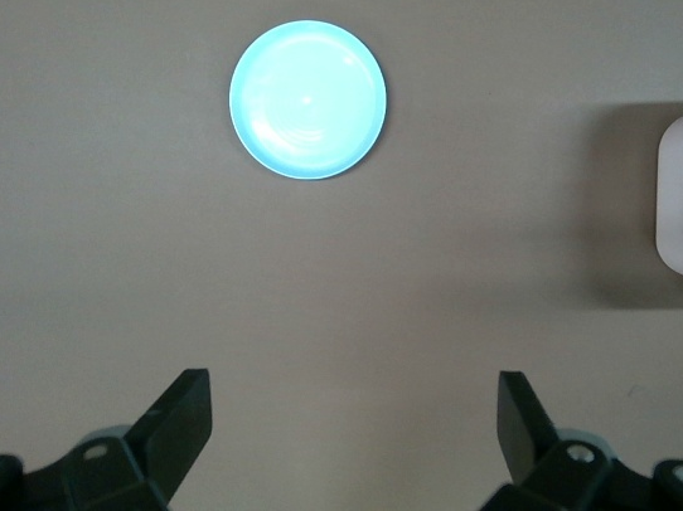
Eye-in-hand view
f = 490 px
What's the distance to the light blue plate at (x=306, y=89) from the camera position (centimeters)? Roughly 59.0 cm
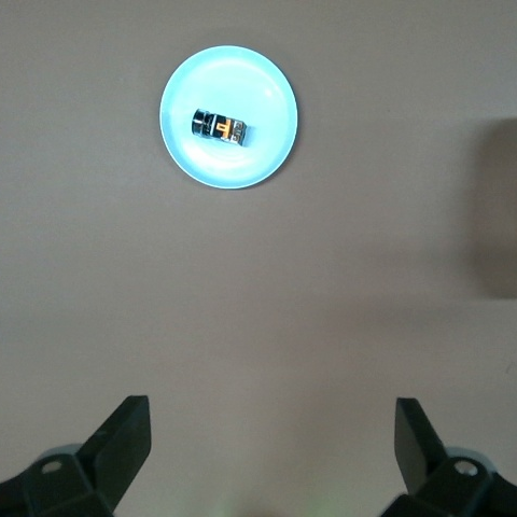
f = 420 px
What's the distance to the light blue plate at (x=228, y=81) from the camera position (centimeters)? Roughly 56.5 cm
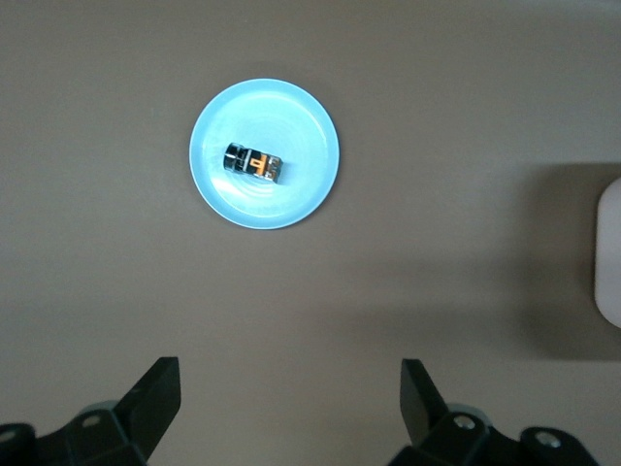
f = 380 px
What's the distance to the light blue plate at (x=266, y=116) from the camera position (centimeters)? Roughly 47.7 cm
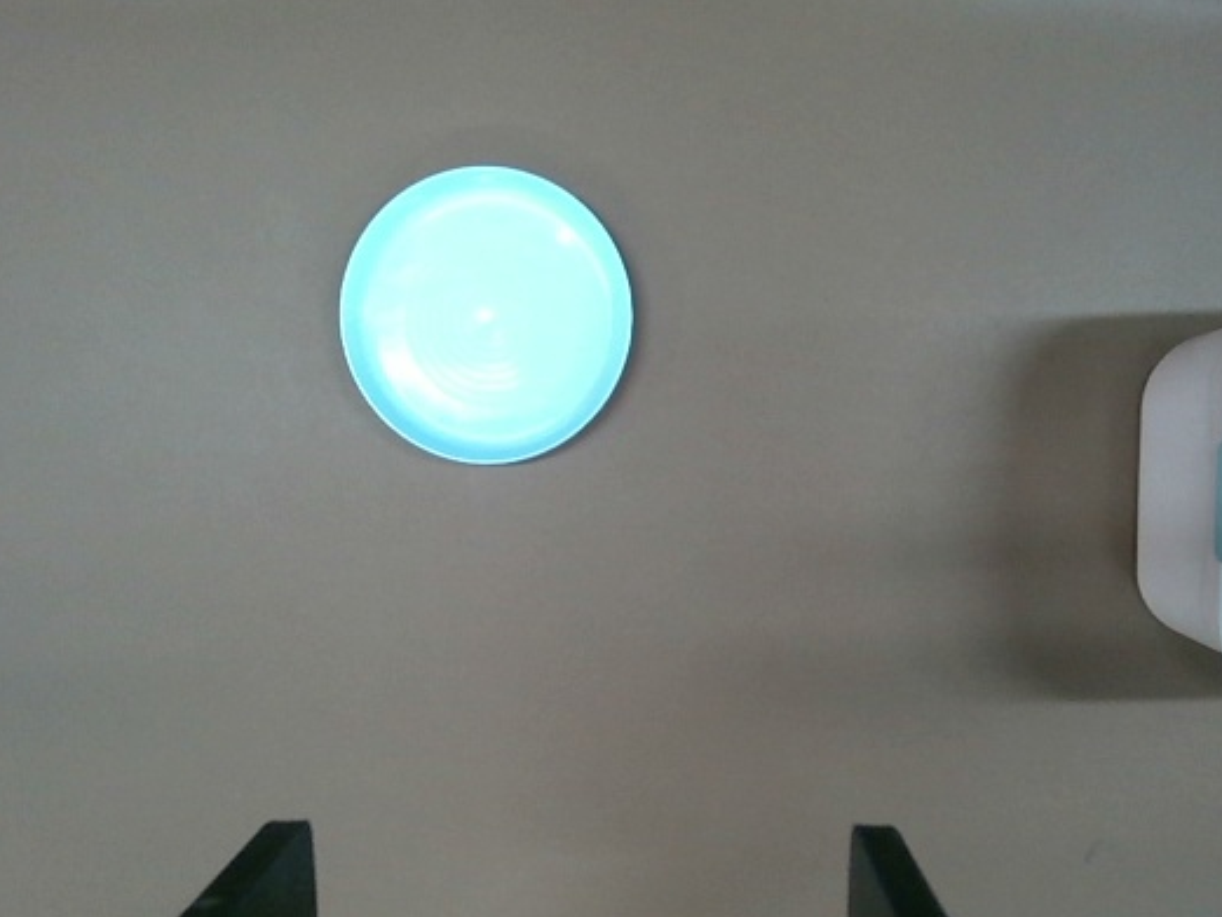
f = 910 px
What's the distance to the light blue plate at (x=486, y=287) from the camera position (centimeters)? Roughly 58.6 cm
